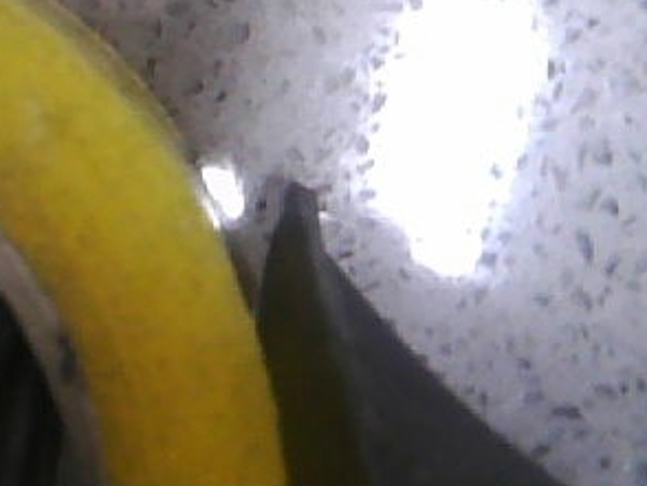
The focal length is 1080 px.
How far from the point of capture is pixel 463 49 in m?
0.136

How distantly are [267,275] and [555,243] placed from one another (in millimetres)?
37

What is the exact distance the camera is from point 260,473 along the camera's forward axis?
0.319 feet

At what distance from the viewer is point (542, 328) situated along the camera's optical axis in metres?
0.142

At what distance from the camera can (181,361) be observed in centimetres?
9.3

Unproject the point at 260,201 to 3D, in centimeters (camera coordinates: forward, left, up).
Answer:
(13.8, 0.8, 0.5)

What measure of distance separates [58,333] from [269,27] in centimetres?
5.8

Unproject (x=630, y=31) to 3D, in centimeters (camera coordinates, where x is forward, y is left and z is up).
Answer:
(13.7, -3.7, 2.6)

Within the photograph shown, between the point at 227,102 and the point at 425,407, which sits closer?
the point at 425,407

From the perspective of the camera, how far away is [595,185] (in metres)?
0.139

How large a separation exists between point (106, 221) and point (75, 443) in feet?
0.062

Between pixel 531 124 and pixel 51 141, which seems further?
pixel 531 124

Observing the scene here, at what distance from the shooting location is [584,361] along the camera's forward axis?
143 millimetres

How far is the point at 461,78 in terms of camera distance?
137 millimetres

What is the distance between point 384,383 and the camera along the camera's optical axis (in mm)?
92

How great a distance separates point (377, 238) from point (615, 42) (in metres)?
0.038

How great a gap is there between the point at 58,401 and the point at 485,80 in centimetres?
7.0

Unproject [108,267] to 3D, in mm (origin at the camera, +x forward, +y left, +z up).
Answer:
(90, 18, -2)

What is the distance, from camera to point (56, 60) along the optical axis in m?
0.088
